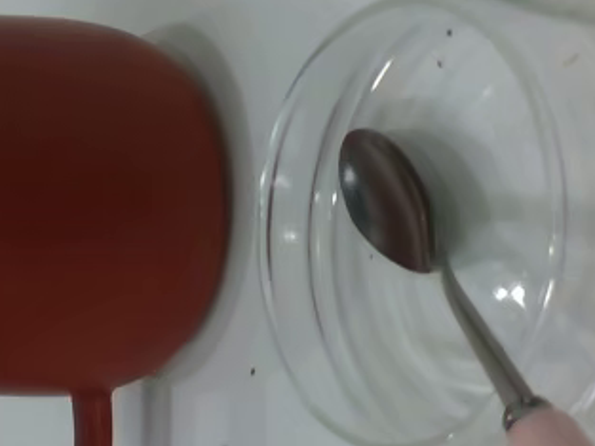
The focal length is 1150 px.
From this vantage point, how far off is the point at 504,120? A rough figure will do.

0.20 m

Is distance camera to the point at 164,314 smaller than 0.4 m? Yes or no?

yes

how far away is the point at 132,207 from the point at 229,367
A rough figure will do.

0.05 m

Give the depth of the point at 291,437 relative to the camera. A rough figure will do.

0.25 m

